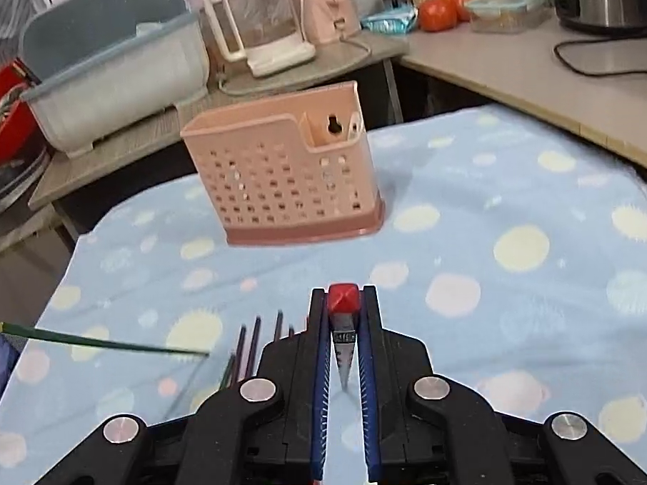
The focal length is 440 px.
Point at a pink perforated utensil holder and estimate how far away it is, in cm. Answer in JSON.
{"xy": [284, 167], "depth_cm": 44.1}
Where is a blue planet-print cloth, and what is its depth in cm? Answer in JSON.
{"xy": [538, 270], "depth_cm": 35.4}
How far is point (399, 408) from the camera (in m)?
0.073
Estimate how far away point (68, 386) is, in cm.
36.0
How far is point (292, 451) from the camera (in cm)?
6.4
